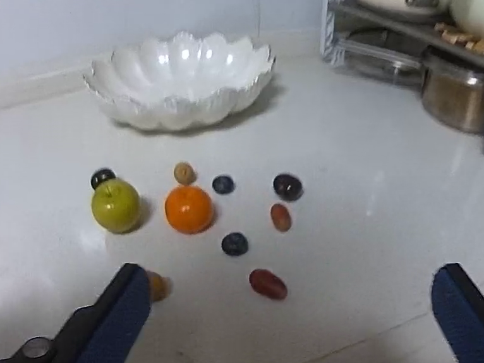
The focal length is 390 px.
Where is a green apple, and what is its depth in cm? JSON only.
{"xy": [115, 198], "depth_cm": 32.7}
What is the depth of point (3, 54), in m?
0.544
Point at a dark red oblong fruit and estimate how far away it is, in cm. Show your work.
Pixel: (266, 284)
Edges: (249, 275), (287, 293)
Apparent size = √((287 − 249)² + (293 − 275)²) = 42 px
True size ≈ 3.3 cm
Depth = focal length × true size / apparent size = 390 × 3.3 / 42 = 30.6 cm
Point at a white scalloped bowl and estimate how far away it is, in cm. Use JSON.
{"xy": [178, 84], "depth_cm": 63.2}
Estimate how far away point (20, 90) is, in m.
0.579
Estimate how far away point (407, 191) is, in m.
0.415
